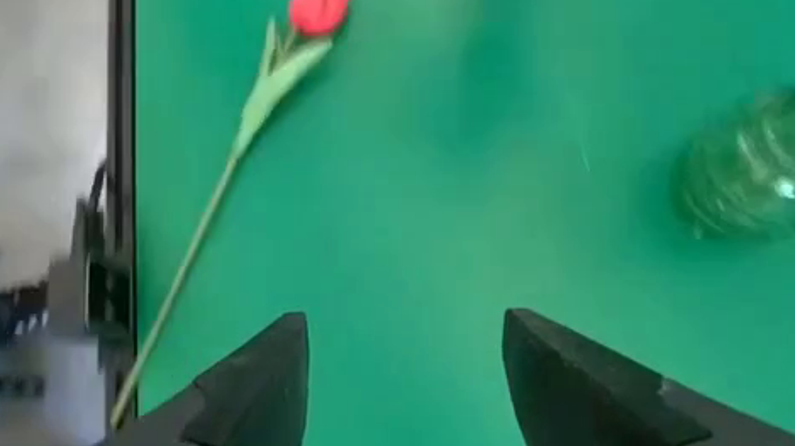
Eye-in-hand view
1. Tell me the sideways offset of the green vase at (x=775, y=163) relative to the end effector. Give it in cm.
right 18.5
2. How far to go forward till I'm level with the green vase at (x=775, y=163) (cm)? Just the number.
15.0
